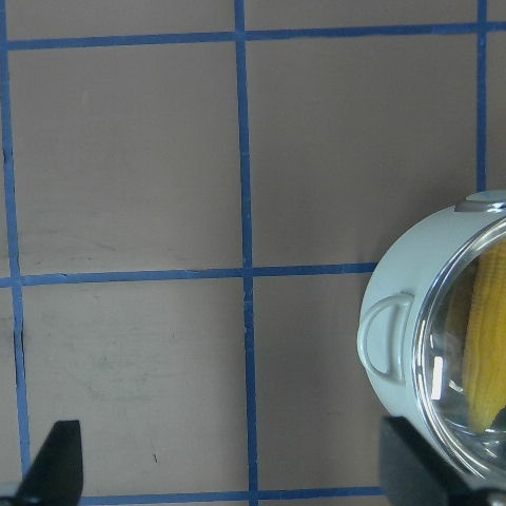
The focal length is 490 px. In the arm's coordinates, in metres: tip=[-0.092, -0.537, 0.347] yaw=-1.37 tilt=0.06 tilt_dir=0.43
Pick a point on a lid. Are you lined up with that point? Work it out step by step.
Lid: at (467, 348)
Where the gripper would land: (205, 294)
Gap right in the image ~ 0.238 m
Gap up in the image ~ -0.043 m
Image right, in the arm's axes = (cos(yaw), sin(yaw)) = (cos(-1.37), sin(-1.37)) = (0.199, -0.980)
Image up, in the arm's axes = (-sin(yaw), cos(yaw)) = (0.980, 0.199)
Move = gap right * image right + gap up * image up = 0.238 * (0.199, -0.980) + (-0.043) * (0.980, 0.199) = (0.005, -0.242) m
Target = tip + move = (-0.092, -0.537) + (0.005, -0.242) = (-0.087, -0.779) m
Length of the move = sqrt(0.005**2 + (-0.242)**2) = 0.242 m
Lined up (within 0.02 m)? 0.242 >= 0.02, so no
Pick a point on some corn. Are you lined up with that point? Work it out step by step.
Corn: at (493, 347)
Where the gripper would land: (205, 294)
Gap right in the image ~ 0.251 m
Gap up in the image ~ -0.038 m
Image right, in the arm's axes = (cos(yaw), sin(yaw)) = (cos(-1.37), sin(-1.37)) = (0.199, -0.980)
Image up, in the arm's axes = (-sin(yaw), cos(yaw)) = (0.980, 0.199)
Move = gap right * image right + gap up * image up = 0.251 * (0.199, -0.980) + (-0.038) * (0.980, 0.199) = (0.013, -0.254) m
Target = tip + move = (-0.092, -0.537) + (0.013, -0.254) = (-0.079, -0.791) m
Length of the move = sqrt(0.013**2 + (-0.254)**2) = 0.254 m
Lined up (within 0.02 m)? 0.254 >= 0.02, so no
